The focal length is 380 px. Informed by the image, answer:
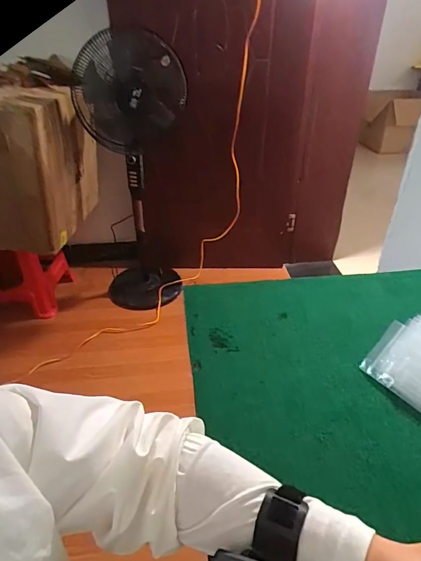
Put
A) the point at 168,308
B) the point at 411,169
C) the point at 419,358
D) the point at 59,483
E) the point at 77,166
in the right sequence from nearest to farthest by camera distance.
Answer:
the point at 59,483
the point at 419,358
the point at 411,169
the point at 77,166
the point at 168,308

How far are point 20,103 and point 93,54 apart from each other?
27.5 cm

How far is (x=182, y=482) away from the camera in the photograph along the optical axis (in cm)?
33.1

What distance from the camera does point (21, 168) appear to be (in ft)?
4.212

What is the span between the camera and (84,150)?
4.758 feet

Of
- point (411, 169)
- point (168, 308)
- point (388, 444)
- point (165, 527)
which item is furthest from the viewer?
point (168, 308)

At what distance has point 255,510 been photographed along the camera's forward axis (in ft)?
1.027

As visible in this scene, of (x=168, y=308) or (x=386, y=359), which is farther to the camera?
(x=168, y=308)

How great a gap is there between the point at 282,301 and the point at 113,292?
53.18 inches

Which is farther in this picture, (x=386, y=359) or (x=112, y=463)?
(x=386, y=359)

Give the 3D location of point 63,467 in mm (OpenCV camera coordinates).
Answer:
(-111, 141, 287)

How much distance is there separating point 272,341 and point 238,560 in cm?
30.3

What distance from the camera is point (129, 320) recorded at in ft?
5.602

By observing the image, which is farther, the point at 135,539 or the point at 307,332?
the point at 307,332

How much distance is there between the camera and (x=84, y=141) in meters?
1.412

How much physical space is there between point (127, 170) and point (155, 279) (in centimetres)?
57.0

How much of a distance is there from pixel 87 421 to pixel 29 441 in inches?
2.17

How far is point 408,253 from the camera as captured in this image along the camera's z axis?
1166 mm

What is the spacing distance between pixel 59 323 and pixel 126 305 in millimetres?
299

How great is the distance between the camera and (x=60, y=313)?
5.778 feet

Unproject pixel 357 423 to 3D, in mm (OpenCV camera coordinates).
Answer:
(172, 168, 445)

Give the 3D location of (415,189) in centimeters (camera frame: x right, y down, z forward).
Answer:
(56.5, -25.0, 104.7)

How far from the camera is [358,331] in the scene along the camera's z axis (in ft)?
1.866
